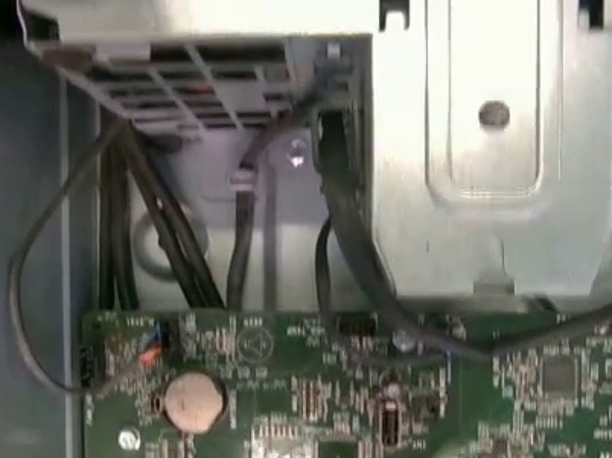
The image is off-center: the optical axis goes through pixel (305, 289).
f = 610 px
Can you work out the 3D position of the grey metal bracket relative to the camera? Please use x right, y up, z backward and give the numbers in mm.
Answer: [37, 28, -120]
The camera defines the axes x right, y up, z backward. What's the position of the round coin battery relative to it in mm?
Answer: [-38, -37, -201]
